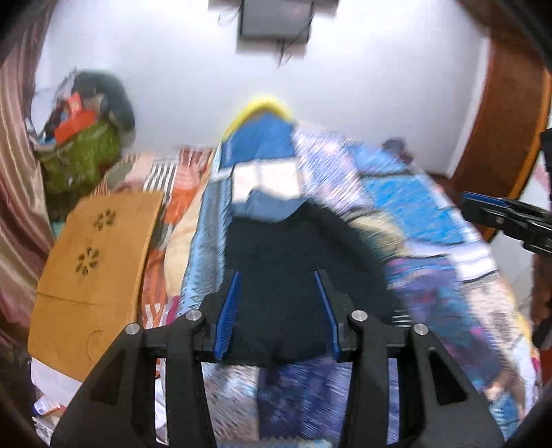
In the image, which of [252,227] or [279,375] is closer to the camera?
[279,375]

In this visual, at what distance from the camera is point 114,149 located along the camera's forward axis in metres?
1.014

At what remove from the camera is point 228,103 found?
115.1cm

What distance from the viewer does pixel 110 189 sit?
0.568 meters

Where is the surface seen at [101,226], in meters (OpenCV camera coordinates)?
(-0.449, 0.009, 0.405)

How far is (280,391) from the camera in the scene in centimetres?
19.3

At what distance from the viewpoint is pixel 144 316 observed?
1.046 feet

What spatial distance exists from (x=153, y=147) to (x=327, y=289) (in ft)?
5.053

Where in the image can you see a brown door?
(507, 114)

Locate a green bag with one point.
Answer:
(83, 158)

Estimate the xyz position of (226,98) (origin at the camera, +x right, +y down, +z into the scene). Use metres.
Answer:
(-0.318, -0.771, 1.122)

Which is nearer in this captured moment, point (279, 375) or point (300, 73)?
point (279, 375)

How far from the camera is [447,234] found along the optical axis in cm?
40.2

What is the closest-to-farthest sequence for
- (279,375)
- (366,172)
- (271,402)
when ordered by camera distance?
(271,402), (279,375), (366,172)

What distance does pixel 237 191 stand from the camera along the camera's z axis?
468 mm

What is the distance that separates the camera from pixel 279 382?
0.671 ft

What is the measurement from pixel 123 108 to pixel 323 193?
4.230 ft

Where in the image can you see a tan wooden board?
(93, 268)

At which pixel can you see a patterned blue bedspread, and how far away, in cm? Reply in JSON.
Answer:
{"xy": [431, 213], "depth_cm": 44.7}

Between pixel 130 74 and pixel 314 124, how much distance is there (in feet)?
4.262

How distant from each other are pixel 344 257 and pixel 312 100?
1286mm
